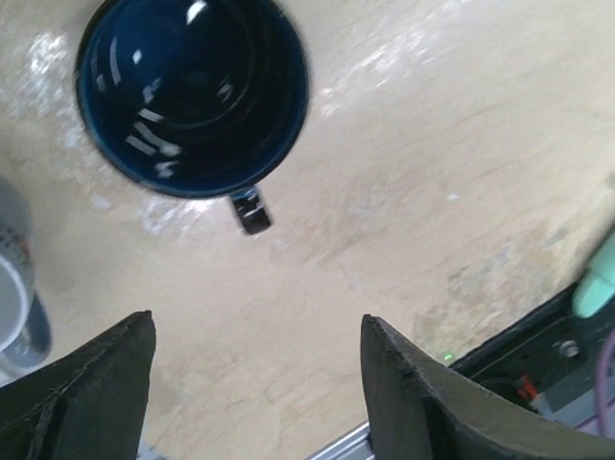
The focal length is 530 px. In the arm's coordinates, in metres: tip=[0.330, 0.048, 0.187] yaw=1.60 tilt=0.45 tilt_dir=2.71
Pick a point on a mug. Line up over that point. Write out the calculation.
Mug: at (192, 85)
Where the gripper would land: (204, 155)
Offset right in the picture: about -0.005 m
Offset up in the picture: about 0.041 m
Picture right, in the arm's axes = (cos(yaw), sin(yaw)) = (cos(1.60), sin(1.60)) = (-0.029, 1.000)
Picture up, in the arm's axes = (-sin(yaw), cos(yaw)) = (-1.000, -0.029)
Move = offset right * picture right + offset up * picture up = -0.005 * (-0.029, 1.000) + 0.041 * (-1.000, -0.029) = (-0.041, -0.006) m
New position = tip + move = (0.330, 0.048) + (-0.041, -0.006) = (0.289, 0.042) m
Length of the move = sqrt((-0.041)^2 + (-0.006)^2) = 0.041 m
Lined up already (within 0.02 m)? 0.041 >= 0.02, so no
